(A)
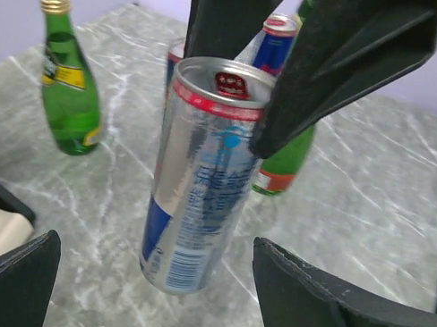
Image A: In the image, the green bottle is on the left.
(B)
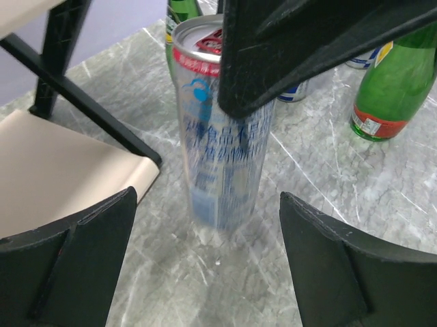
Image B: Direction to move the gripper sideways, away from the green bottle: left.
